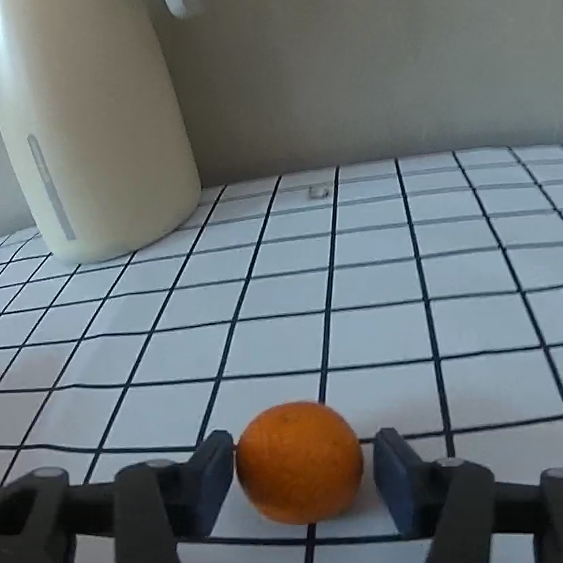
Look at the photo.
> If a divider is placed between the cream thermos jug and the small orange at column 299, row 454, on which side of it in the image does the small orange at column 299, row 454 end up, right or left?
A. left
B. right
B
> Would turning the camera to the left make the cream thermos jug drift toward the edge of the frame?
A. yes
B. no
B
